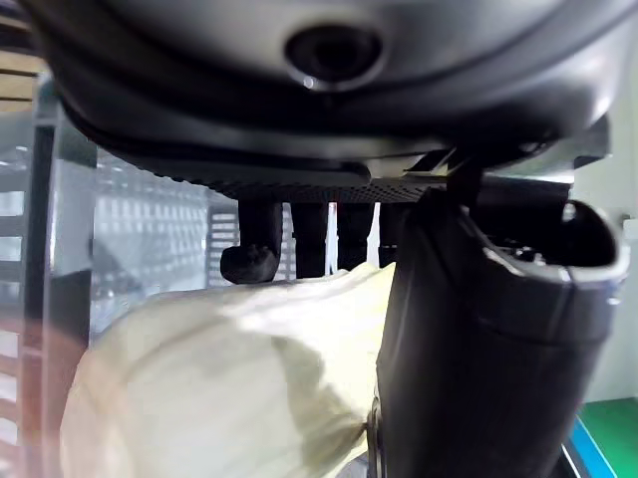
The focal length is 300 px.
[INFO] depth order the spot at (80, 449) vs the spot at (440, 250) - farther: The spot at (80, 449)
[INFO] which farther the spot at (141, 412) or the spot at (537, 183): The spot at (141, 412)
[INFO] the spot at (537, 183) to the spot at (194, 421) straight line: 0.104 m
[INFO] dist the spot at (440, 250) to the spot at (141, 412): 0.094 m
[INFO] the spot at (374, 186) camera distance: 0.073 m
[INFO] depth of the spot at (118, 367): 0.092 m
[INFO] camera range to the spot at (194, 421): 0.088 m
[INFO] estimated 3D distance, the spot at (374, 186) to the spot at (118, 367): 0.095 m
